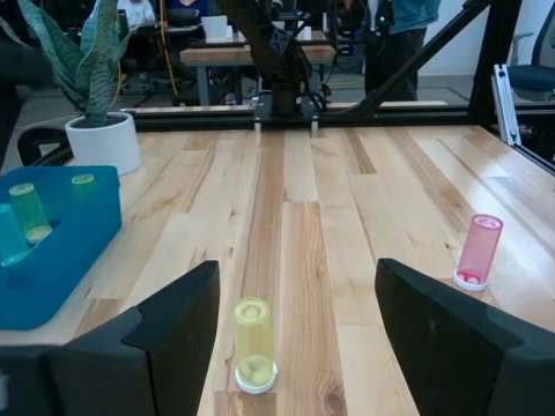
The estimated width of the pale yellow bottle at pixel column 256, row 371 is 2.3 centimeters.
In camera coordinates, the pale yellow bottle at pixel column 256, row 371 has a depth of 23.8 centimeters.
